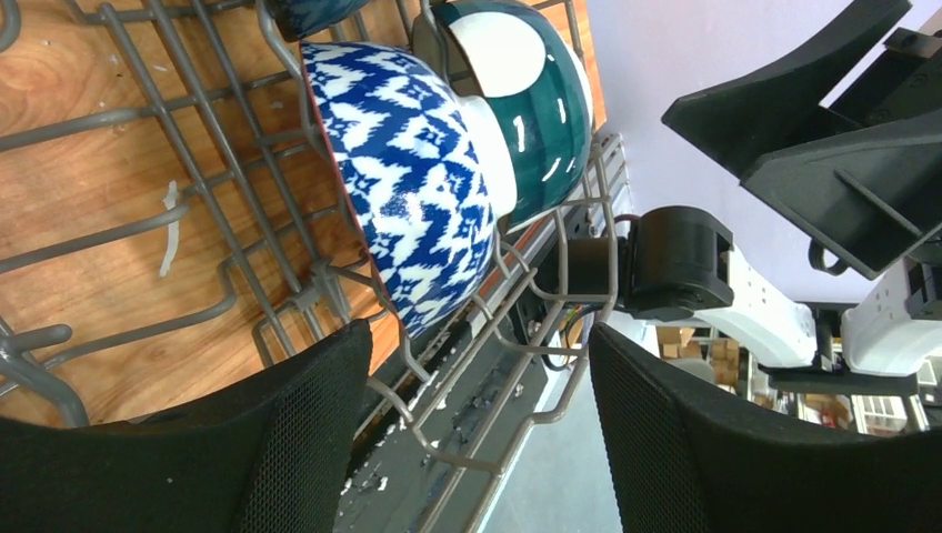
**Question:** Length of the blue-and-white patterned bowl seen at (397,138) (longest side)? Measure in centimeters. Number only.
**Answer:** 9.3

